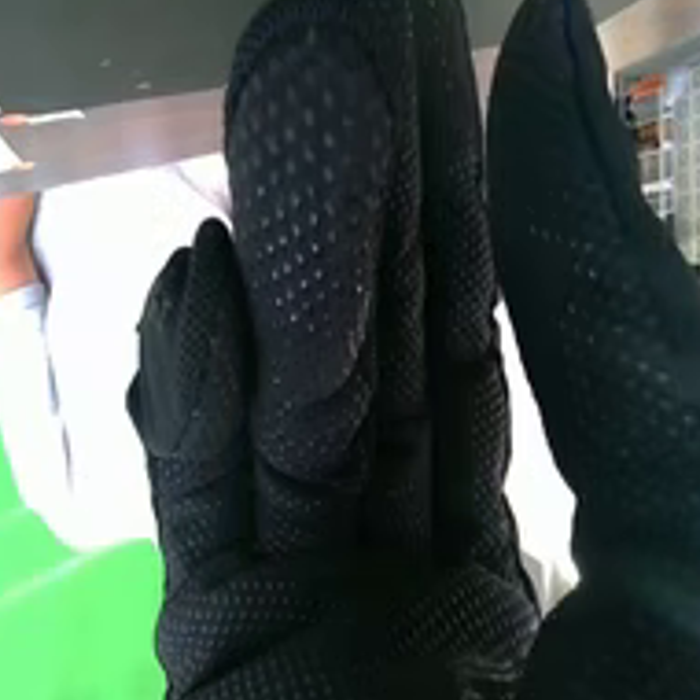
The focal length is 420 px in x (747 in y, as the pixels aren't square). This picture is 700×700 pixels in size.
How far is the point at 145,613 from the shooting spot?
1.10 metres

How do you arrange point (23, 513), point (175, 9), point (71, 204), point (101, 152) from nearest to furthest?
point (175, 9) < point (101, 152) < point (71, 204) < point (23, 513)

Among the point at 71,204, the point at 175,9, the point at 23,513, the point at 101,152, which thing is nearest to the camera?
the point at 175,9

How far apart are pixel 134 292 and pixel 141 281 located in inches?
0.59

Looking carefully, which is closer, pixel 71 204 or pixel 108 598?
pixel 71 204

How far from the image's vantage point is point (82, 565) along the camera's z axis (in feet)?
3.36

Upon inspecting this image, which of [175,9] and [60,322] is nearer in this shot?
[175,9]

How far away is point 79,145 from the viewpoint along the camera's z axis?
0.842ft

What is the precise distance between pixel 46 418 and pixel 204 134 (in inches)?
20.22

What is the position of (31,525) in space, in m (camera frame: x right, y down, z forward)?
(-0.777, 0.240, 0.969)

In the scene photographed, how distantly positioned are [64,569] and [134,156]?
0.98 m

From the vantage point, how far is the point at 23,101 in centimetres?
18.8

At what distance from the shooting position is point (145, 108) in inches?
9.46

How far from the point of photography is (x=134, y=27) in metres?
0.17

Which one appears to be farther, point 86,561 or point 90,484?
point 86,561

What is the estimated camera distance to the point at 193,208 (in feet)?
2.17

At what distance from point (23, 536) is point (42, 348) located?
521mm

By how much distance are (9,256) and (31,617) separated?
652 millimetres

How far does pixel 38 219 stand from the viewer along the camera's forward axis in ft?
2.01

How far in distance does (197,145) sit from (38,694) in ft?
3.59

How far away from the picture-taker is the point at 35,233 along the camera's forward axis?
0.62 metres

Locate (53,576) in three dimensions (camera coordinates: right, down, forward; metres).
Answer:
(-0.742, 0.319, 0.996)

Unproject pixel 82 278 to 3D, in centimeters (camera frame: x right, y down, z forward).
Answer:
(-41.3, -6.2, 62.1)
